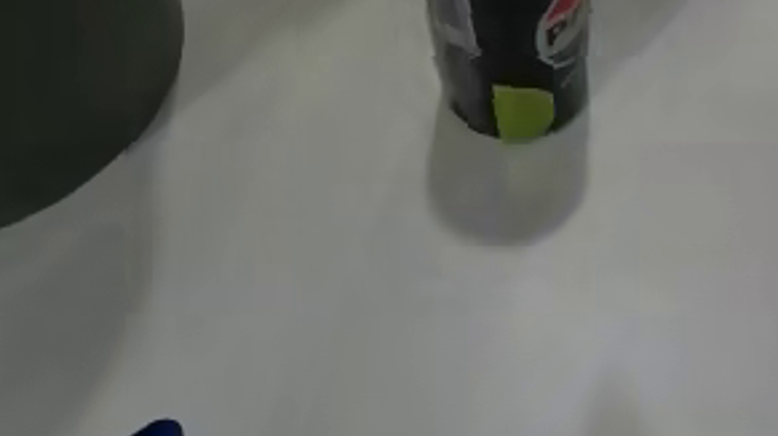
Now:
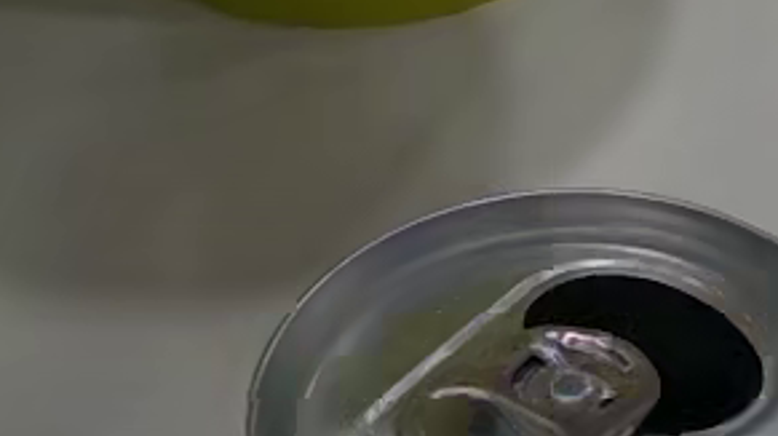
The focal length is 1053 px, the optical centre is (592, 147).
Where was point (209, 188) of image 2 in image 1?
out of view
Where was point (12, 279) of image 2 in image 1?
out of view
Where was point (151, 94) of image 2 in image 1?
out of view
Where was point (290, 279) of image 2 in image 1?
out of view
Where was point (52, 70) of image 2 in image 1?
out of view
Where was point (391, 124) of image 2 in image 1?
out of view
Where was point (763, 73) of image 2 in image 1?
out of view
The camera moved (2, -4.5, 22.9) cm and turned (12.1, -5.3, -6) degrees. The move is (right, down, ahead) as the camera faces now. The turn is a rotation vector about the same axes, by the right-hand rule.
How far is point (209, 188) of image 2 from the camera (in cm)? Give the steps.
Match in image 1: out of view, so can't triangulate
Depth ~ 24.8 cm
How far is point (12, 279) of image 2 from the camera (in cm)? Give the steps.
Match in image 1: out of view, so can't triangulate
Depth ~ 22.9 cm
